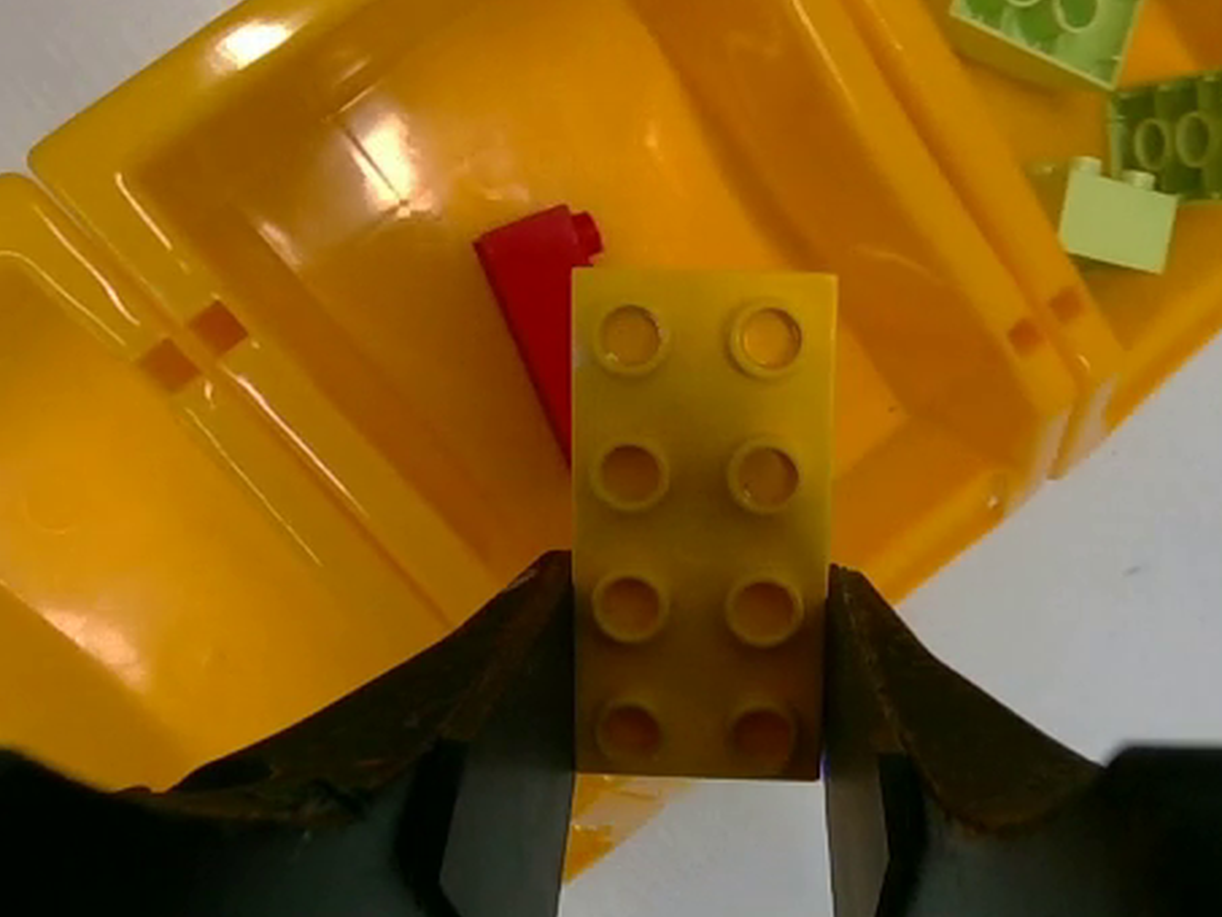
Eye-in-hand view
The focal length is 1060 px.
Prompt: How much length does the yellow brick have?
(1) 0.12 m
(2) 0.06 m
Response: (2)

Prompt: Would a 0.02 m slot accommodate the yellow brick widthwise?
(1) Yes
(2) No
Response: (2)

